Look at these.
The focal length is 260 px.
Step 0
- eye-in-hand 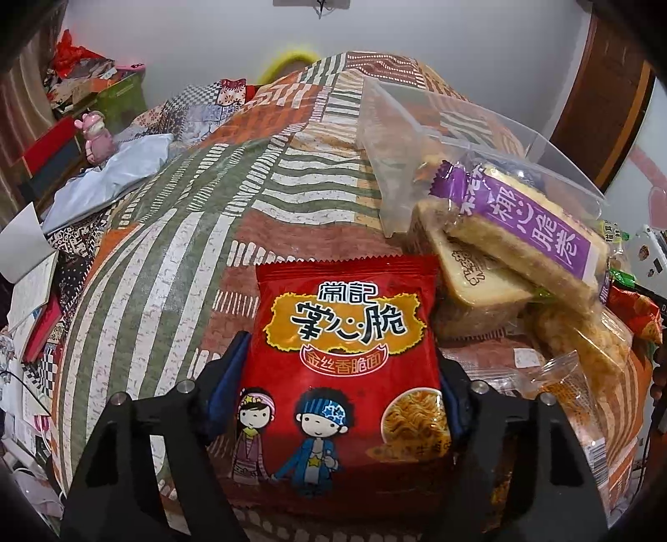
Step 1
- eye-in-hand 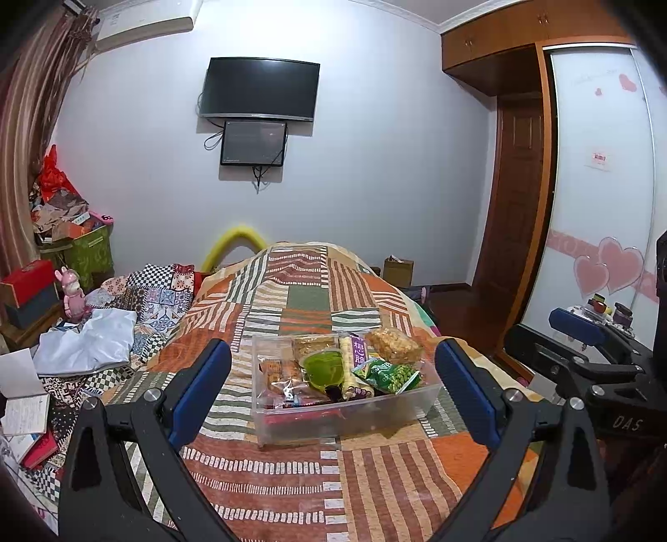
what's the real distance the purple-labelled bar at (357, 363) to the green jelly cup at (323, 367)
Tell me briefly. Around 0.053 metres.
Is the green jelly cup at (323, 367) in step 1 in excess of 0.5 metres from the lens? Nope
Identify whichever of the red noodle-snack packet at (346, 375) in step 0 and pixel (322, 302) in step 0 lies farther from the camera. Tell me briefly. Pixel (322, 302) in step 0 is further away.
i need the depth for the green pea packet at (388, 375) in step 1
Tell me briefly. It's roughly 0.288 metres from the lens.
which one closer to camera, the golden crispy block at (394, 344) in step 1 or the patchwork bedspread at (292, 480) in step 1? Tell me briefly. The patchwork bedspread is nearer.
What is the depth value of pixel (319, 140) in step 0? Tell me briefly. It's roughly 0.253 metres from the lens.
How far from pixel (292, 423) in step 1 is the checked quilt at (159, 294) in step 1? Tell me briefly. Close to 0.924 metres.
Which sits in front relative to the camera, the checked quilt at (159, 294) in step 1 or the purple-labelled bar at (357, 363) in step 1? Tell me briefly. The purple-labelled bar, by the look of it.
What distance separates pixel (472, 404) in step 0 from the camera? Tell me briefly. 0.066 metres, roughly.
